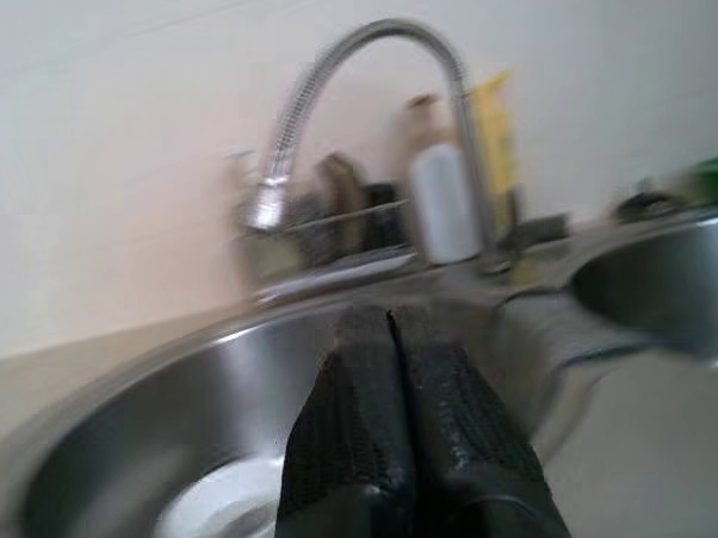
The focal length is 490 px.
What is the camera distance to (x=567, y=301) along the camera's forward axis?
1.246 ft

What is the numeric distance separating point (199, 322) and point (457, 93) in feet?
1.27

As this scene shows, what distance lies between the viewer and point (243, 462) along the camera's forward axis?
0.49 meters

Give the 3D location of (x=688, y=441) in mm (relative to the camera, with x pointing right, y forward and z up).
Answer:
(132, 194, -69)

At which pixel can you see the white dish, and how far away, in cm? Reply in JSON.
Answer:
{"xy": [216, 518], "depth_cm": 44.3}

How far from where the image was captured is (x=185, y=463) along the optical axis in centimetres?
46.3

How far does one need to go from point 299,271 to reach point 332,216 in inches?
2.96

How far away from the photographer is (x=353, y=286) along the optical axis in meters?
0.56

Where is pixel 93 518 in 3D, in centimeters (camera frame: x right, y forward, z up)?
(-19.8, 35.9, -18.6)

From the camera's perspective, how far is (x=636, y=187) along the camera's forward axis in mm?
608

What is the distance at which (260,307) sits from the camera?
1.877 feet

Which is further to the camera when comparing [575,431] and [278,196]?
[278,196]

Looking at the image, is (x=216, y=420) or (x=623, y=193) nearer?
(x=216, y=420)

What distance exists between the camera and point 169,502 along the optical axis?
439 mm

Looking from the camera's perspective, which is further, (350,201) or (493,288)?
(350,201)

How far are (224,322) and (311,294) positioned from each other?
0.10m

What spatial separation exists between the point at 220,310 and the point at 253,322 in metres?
0.10

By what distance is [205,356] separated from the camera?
50.4cm
